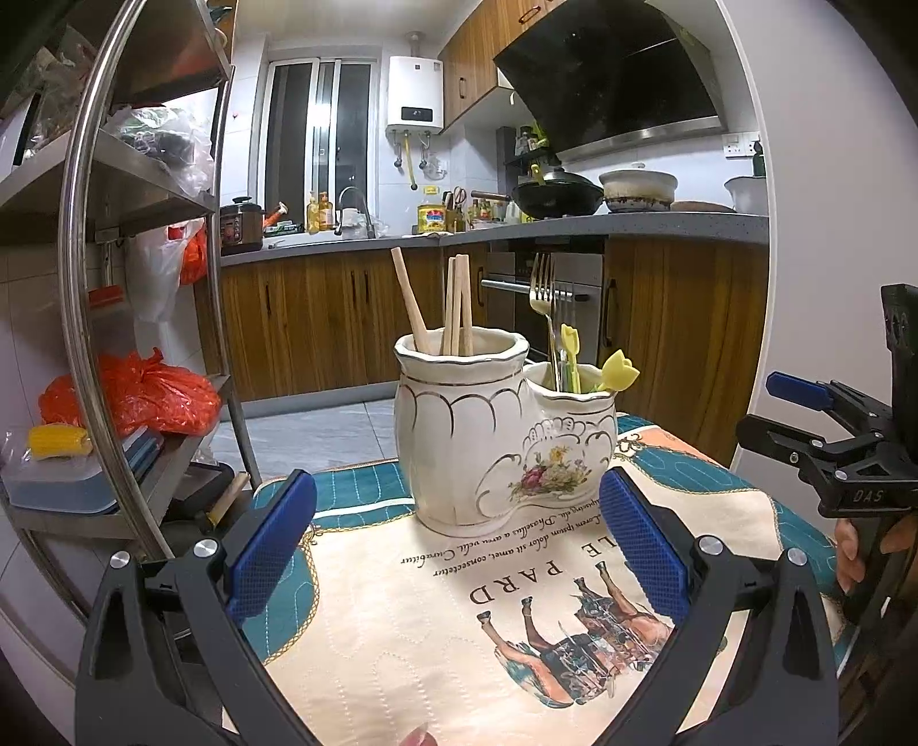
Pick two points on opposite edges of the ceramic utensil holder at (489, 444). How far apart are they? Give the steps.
Physical size ≈ 13.0 cm
Opposite edges: (498, 330), (513, 512)
Size in pixels = √((513 − 498)² + (512 − 330)²) = 183 px
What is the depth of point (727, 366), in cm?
45.2
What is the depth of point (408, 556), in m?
0.21
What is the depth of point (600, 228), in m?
0.65
